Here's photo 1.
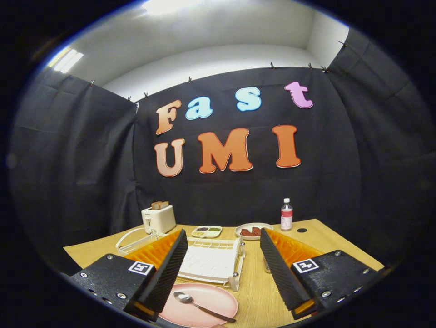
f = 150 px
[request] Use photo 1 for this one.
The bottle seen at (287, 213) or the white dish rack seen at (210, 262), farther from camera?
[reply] The bottle is the farther one.
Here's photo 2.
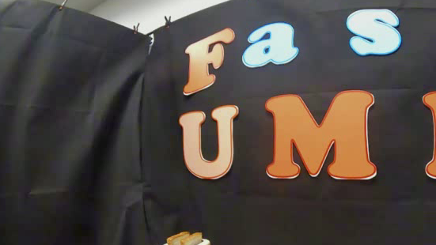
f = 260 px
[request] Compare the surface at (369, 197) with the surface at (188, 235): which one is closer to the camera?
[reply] The surface at (369, 197).
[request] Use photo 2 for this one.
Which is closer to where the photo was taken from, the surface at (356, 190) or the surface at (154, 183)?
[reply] The surface at (356, 190), by the look of it.
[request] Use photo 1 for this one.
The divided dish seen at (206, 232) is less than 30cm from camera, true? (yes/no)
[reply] no
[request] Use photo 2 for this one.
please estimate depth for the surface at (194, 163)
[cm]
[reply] The camera is 99.1cm from the surface at (194, 163).
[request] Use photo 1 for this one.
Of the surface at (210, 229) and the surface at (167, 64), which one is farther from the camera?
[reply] The farther one is the surface at (167, 64).
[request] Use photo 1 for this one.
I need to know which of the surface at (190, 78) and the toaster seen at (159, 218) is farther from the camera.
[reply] It would be the surface at (190, 78).
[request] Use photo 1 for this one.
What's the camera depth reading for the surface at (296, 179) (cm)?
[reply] Roughly 77.7cm from the viewpoint.
